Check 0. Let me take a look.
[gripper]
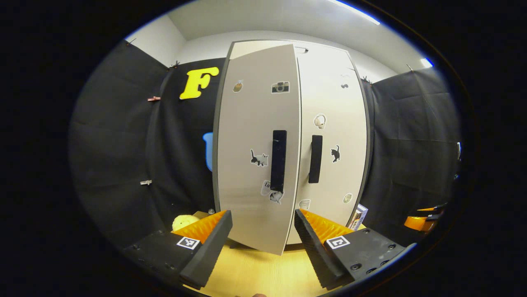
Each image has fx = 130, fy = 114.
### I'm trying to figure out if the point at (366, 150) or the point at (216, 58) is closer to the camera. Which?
The point at (366, 150)

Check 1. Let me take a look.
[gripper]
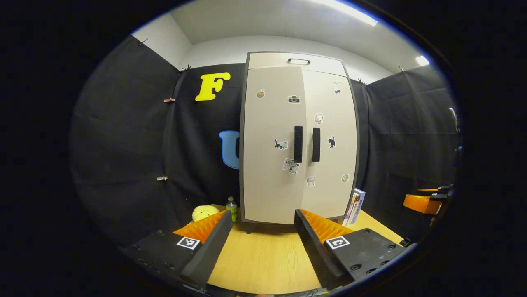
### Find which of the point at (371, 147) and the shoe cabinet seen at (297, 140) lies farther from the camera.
The point at (371, 147)

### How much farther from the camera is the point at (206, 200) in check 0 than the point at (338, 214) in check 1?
30.3 centimetres

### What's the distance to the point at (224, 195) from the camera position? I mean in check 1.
92.0 centimetres

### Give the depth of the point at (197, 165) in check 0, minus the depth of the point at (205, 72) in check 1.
-13.7 centimetres

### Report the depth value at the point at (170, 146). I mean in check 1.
87.3 centimetres

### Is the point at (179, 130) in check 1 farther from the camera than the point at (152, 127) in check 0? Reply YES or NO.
YES

